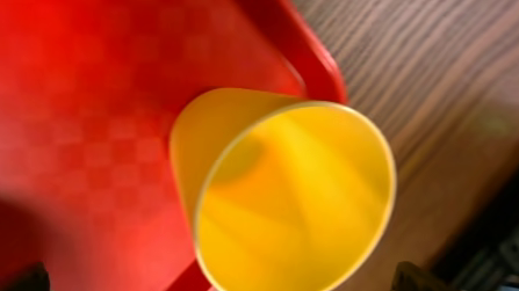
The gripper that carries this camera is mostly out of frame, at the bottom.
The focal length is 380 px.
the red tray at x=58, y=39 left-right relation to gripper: left
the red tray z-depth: 16.0 cm
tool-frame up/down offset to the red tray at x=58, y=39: up by 4.3 cm
